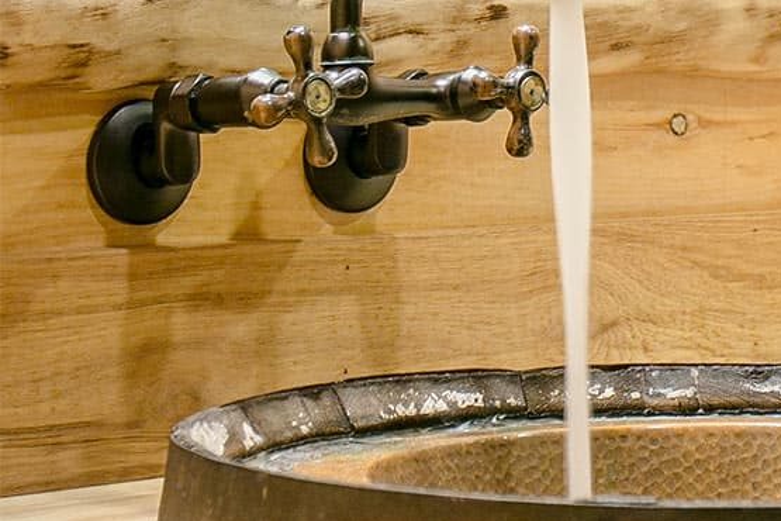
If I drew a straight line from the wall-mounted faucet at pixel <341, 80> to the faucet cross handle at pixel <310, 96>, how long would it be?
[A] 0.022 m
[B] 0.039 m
A
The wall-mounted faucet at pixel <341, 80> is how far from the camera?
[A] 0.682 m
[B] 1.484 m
B
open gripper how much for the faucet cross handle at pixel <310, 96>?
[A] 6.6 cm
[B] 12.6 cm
A
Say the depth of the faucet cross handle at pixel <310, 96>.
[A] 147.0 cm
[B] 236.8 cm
A
